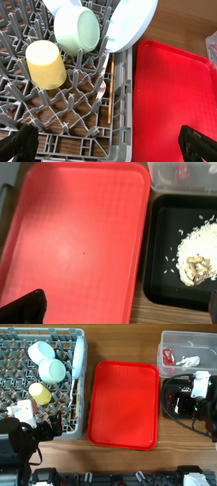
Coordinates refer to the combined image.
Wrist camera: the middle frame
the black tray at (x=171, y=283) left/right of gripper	right
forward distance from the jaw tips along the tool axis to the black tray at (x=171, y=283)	168 millimeters
